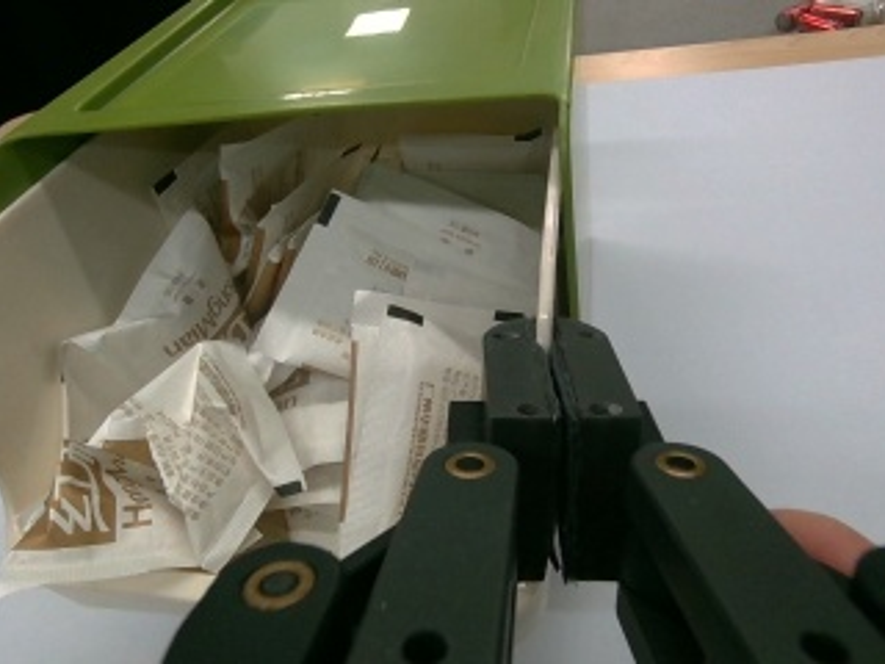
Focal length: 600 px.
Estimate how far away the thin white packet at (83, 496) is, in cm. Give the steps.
Actual size ≈ 3.0 cm
Opposite edges: (75, 442), (97, 579)
Apparent size = sqrt((97 - 75)^2 + (579 - 442)^2) = 139 px
Distance from the camera = focal length * actual size / apparent size = 600 * 3.0 / 139 = 12.9 cm
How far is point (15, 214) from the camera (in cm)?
14.4
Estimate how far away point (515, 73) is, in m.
0.118
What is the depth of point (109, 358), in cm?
15.2
